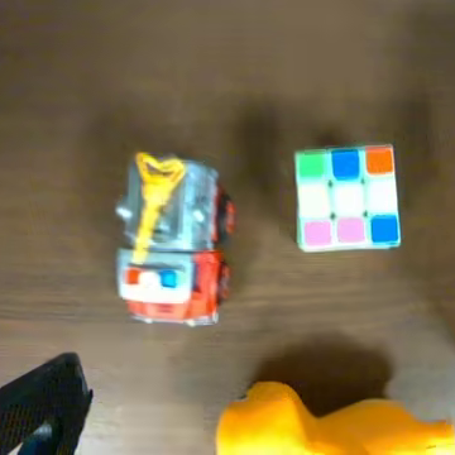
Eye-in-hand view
After rotating the image 360 degrees, does the orange toy at [268, 425] appear to the left of the pastel-faced puzzle cube at [344, 176]?
A. yes
B. no
Answer:
A
Compared with the left side of the image, does the right side show more or less of the pastel-faced puzzle cube at [344, 176]?
A. less
B. more
Answer:
B
To crop the pastel-faced puzzle cube at [344, 176] out of the photo while keeping the orange toy at [268, 425], which edge should you trim from: bottom or top?
A. bottom
B. top
Answer:
B
